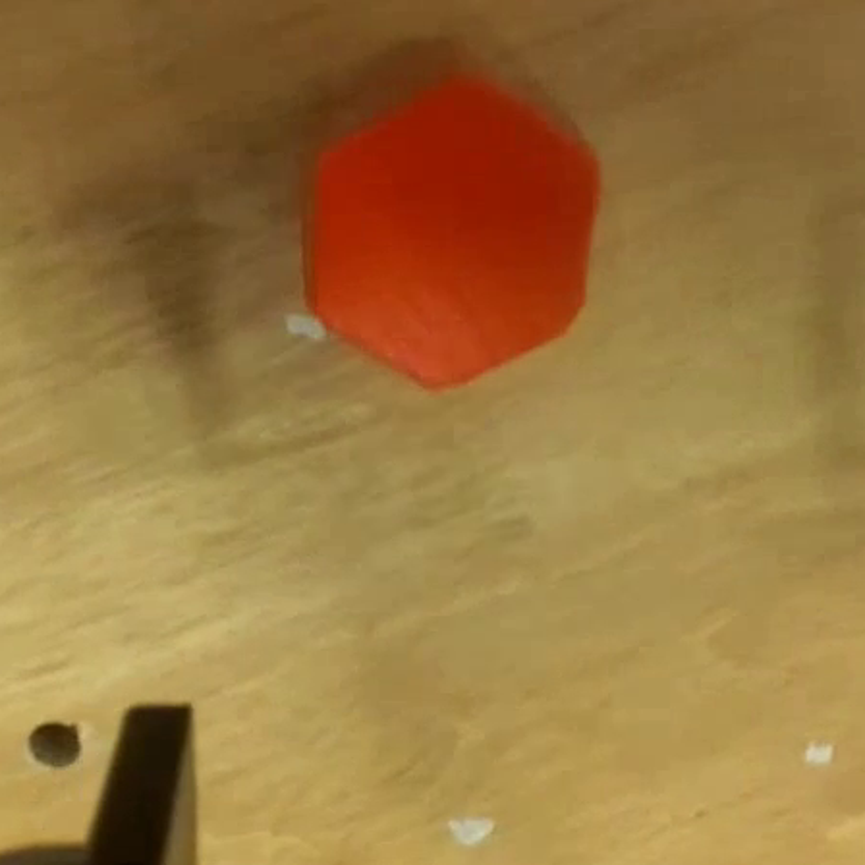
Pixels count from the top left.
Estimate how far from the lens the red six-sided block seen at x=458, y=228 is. 7 in
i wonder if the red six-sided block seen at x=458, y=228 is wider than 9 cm No
